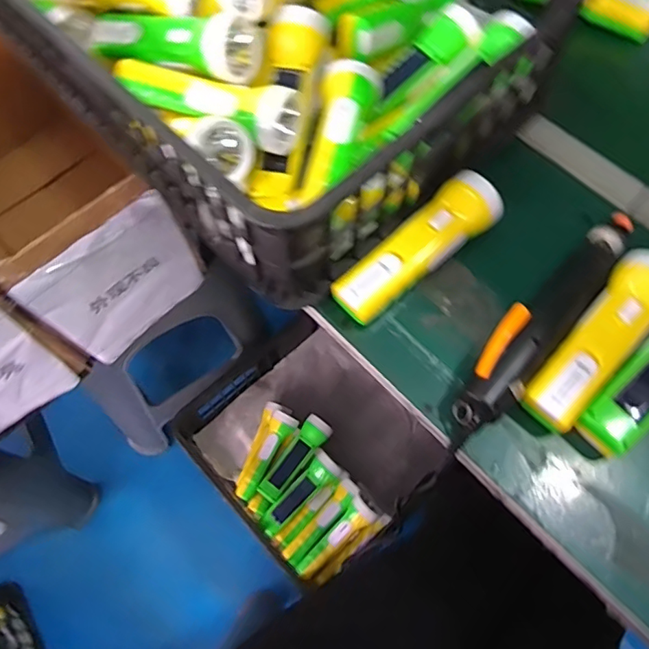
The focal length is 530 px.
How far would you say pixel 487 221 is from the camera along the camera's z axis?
18.94 inches

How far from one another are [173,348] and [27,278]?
763 millimetres

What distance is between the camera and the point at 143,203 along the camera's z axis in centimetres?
57.5

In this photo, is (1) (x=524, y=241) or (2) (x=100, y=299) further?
(2) (x=100, y=299)

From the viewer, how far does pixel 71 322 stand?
24.64 inches

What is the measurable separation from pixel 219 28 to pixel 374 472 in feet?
2.676

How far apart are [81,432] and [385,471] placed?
0.687 metres

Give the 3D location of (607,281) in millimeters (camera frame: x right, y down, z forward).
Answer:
(245, -37, 456)

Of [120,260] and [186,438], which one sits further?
[186,438]

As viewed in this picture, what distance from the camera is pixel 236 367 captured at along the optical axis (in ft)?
3.412

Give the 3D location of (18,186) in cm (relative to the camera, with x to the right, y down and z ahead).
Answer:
(-49.9, -22.5, 85.9)

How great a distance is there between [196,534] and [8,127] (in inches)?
34.18

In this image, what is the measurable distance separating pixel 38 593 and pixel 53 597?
1.33 inches

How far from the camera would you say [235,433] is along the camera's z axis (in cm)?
107.8

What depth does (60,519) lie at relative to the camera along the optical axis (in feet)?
3.544

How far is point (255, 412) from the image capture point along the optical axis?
109.5 cm

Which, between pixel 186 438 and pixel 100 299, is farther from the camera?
pixel 186 438

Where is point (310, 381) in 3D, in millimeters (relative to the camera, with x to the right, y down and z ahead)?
(-30, 120, 1117)

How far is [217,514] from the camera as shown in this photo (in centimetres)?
116.1

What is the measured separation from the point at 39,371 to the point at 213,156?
375mm

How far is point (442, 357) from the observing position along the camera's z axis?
463mm

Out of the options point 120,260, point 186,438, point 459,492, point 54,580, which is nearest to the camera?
point 120,260

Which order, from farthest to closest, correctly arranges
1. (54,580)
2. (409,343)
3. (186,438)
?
(54,580) → (186,438) → (409,343)
